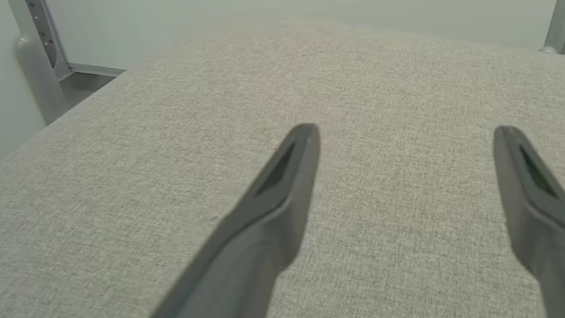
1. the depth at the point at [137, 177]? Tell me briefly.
That's 29.3 cm.
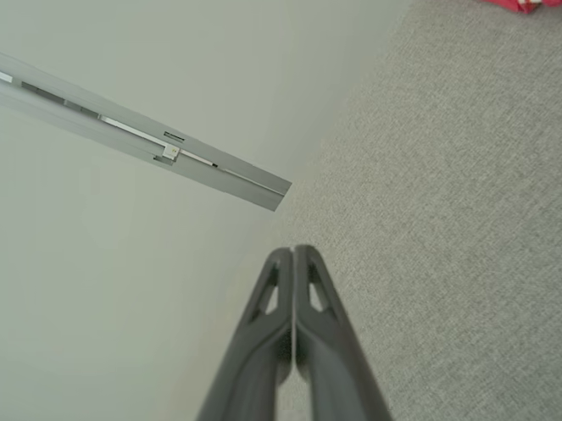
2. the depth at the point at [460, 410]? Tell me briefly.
That's 17.1 cm.
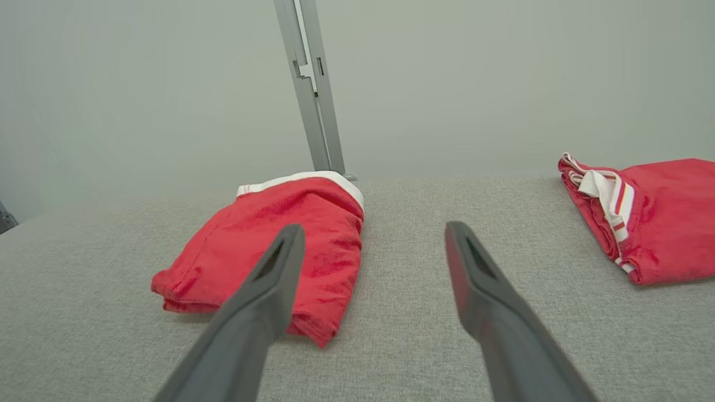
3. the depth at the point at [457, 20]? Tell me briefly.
That's 65.7 cm.
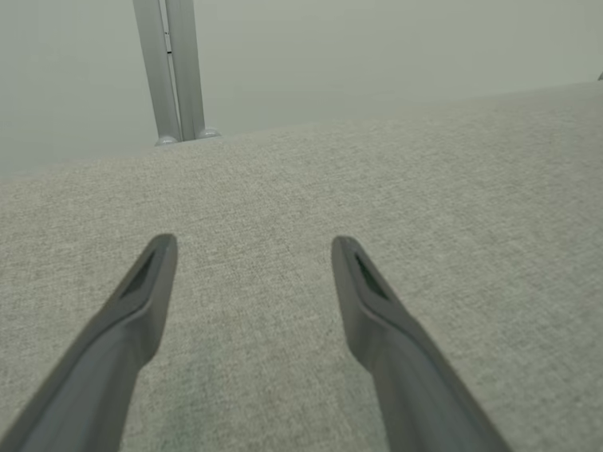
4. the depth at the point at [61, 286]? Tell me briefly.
That's 13.9 cm.
